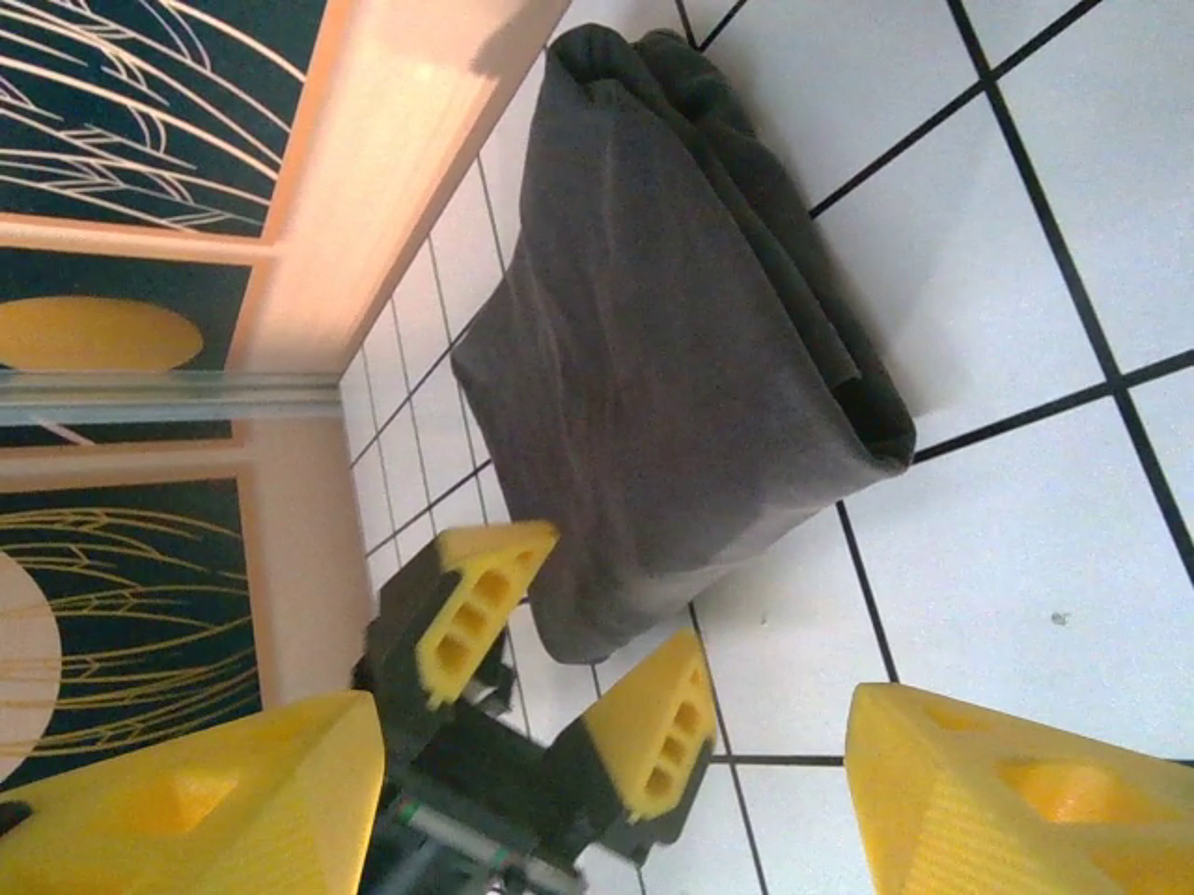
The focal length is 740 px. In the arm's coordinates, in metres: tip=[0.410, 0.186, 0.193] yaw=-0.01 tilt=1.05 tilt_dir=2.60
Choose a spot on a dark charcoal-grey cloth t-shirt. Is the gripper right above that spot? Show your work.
Dark charcoal-grey cloth t-shirt: pixel (672, 373)
Spot straight below the gripper: (1181, 574)
Offset right in the picture ≈ -0.143 m
Offset up in the picture ≈ 0.064 m
Picture right, in the arm's axes = (cos(yaw), sin(yaw)) = (cos(-0.01), sin(-0.01)) = (1.000, -0.010)
Picture up, in the arm's axes = (-sin(yaw), cos(yaw)) = (0.010, 1.000)
Move = offset right × picture right + offset up × picture up = -0.143 × (1.000, -0.010) + 0.064 × (0.010, 1.000) = (-0.142, 0.065) m
Goal = tip + move = (0.410, 0.186) + (-0.142, 0.065) = (0.268, 0.251) m
Distance to move = √((-0.142)² + 0.065²) = 0.156 m
Lined up (within 0.02 m)? 0.156 ≥ 0.02, so no
